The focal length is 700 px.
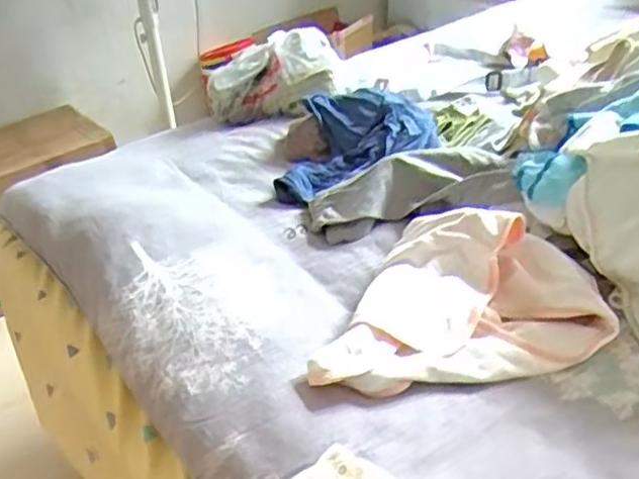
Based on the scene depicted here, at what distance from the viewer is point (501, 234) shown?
2.286 feet

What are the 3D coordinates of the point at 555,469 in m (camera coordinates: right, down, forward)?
(0.169, 0.165, 0.514)

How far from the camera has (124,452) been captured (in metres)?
0.696

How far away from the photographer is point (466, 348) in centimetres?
62.1

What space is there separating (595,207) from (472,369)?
0.723ft

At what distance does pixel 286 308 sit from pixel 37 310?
39.3 cm

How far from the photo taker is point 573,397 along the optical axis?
1.893 feet

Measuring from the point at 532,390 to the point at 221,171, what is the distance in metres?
0.617

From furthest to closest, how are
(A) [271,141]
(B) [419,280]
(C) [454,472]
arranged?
1. (A) [271,141]
2. (B) [419,280]
3. (C) [454,472]

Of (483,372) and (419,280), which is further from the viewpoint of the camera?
(419,280)

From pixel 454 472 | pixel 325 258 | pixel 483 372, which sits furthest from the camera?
pixel 325 258

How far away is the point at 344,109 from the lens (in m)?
1.123

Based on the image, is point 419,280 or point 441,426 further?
point 419,280

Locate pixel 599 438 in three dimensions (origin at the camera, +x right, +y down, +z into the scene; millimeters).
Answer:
(210, 150, 541)

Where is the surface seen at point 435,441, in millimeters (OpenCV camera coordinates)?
(87, 153, 537)

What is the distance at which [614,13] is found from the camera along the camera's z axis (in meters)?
1.703

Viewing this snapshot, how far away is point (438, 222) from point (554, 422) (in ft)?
0.834

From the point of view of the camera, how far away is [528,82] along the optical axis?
125.7 cm

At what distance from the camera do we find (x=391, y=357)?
23.81 inches

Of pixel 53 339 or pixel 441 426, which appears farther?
pixel 53 339

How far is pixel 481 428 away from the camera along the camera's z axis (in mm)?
548

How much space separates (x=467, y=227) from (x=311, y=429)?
0.930 feet

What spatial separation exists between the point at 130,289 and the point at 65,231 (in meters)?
0.226
